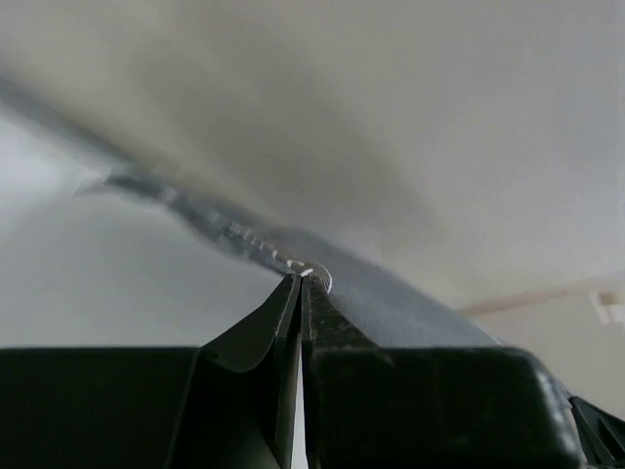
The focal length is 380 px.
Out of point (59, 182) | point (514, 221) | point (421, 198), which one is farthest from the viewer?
point (514, 221)

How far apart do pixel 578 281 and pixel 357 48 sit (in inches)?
30.39

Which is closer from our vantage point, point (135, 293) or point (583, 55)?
point (583, 55)

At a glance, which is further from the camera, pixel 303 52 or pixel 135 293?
pixel 135 293

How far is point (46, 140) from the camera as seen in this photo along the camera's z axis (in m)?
0.442

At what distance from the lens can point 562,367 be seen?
0.833 meters

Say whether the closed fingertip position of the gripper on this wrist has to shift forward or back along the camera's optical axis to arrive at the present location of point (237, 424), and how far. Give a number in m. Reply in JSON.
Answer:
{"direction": "back", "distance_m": 0.100}

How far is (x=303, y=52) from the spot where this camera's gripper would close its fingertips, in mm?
314

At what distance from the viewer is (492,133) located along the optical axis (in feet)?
1.550

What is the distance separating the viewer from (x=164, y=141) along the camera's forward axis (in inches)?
19.33

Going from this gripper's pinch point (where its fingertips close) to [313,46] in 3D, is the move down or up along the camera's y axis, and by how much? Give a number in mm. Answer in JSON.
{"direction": "up", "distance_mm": 210}

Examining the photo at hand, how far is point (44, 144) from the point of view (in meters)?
0.440

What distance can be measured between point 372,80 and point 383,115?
2.01 inches

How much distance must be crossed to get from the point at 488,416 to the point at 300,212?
1.953ft

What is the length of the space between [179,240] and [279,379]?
53.0 centimetres

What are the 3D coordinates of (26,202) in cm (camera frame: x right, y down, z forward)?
(-31.0, -4.0, 40.6)

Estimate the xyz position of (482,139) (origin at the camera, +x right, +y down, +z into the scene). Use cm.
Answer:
(21.2, -12.8, 48.1)

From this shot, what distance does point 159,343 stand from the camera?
0.481 metres

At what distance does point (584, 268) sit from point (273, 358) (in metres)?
0.918

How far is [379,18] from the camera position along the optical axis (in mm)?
355

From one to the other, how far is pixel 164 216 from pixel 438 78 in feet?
1.311

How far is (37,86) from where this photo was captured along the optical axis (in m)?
0.422

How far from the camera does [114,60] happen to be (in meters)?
0.395

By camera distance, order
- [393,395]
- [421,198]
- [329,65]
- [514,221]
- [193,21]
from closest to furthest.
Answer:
[393,395] → [193,21] → [329,65] → [421,198] → [514,221]

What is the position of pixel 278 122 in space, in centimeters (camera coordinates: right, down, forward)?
(-4.4, -14.3, 46.4)

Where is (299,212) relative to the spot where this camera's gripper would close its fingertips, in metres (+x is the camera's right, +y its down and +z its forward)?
(-0.020, -0.061, 0.472)
